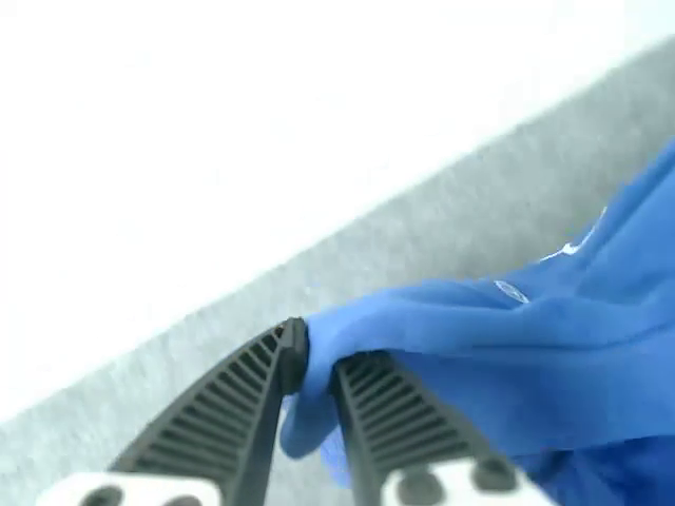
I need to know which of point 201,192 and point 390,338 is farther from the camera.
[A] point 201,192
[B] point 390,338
A
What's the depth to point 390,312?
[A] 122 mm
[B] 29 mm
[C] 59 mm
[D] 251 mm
A
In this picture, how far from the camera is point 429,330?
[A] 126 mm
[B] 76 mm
A
